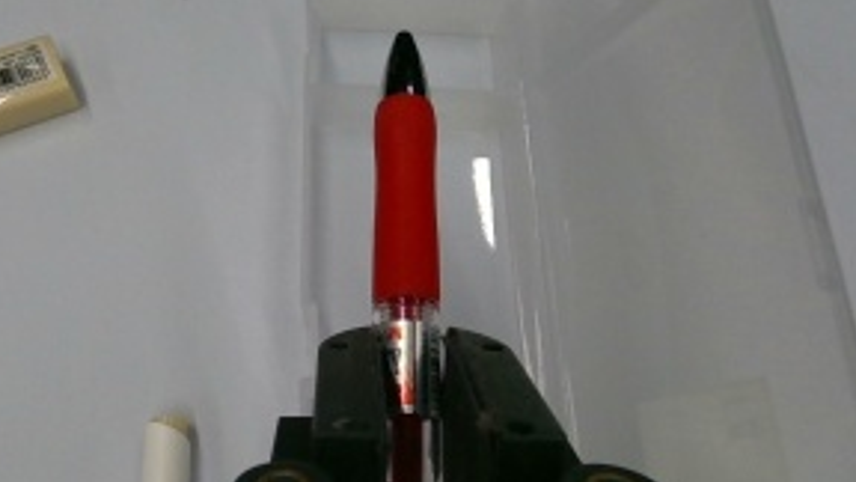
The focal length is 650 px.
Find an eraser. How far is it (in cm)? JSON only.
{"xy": [19, 81], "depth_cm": 20.6}
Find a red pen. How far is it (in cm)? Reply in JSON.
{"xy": [405, 200], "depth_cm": 10.9}
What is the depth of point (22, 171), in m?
0.210
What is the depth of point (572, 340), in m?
0.206
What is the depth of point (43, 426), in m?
0.187
